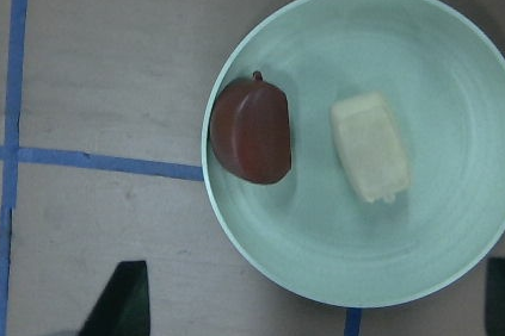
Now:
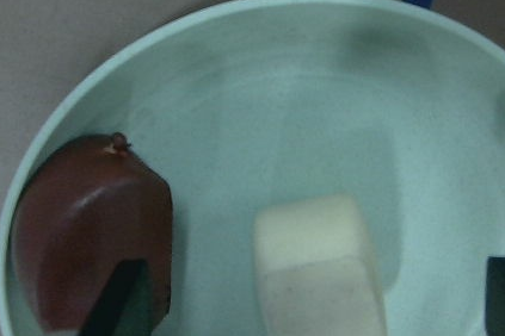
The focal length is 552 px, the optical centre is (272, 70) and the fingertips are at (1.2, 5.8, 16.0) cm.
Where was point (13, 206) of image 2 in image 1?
[208, 116]
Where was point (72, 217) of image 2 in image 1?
[243, 107]
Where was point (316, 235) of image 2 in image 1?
[360, 101]
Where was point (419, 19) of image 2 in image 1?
out of view
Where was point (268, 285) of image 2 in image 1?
[339, 128]
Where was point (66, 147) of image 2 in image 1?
[230, 84]
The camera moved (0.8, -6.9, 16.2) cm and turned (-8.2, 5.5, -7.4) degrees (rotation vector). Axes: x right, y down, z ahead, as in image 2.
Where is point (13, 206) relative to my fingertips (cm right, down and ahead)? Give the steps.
In image 1: (208, 116)
Lens distortion: small
Without the rotation = (208, 116) rotated by (8.2, -5.5, 7.4) degrees = (153, 25)
Disparity in y = 25 − 206 = -181 px
Pixels from centre = 25 − 70 = -45 px
Depth = (focal length × move down − pixels from centre × move ahead) ÷ disparity = (552 × (-6.9) − (-45) × 16.2) ÷ (-181) = (-3808.8 − (-729)) ÷ (-181) = -3079.8 ÷ (-181) = 17.0 cm
Right of the camera = (x − centre x) × depth ÷ focal length = (13 − 272) × 17.0 ÷ 552 = -8.0 cm
Down from the camera = (y − centre y) × depth ÷ focal length = (206 − 70) × 17.0 ÷ 552 = 4.2 cm
Offset = (right, down, depth) − fingertips = (-8.0, 4.2, 17.0) − (1.2, 5.8, 16.0) = (-9.2, -1.6, 1.0) cm
Would the fingertips close on that exact spot? no
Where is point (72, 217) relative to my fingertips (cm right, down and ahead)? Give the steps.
In image 1: (243, 107)
Lens distortion: small
Without the rotation = (243, 107) rotated by (8.2, -5.5, 7.4) degrees = (190, 20)
Disparity in y = 20 − 217 = -197 px
Pixels from centre = 20 − 70 = -50 px
Depth = (focal length × move down − pixels from centre × move ahead) ÷ disparity = (552 × (-6.9) − (-50) × 16.2) ÷ (-197) = (-3808.8 − (-810)) ÷ (-197) = -2998.8 ÷ (-197) = 15.2 cm
Right of the camera = (x − centre x) × depth ÷ focal length = (72 − 272) × 15.2 ÷ 552 = -5.5 cm
Down from the camera = (y − centre y) × depth ÷ focal length = (217 − 70) × 15.2 ÷ 552 = 4.0 cm
Offset = (right, down, depth) − fingertips = (-5.5, 4.0, 15.2) − (1.2, 5.8, 16.0) = (-6.7, -1.8, -0.8) cm
Would the fingertips close on that exact spot? no
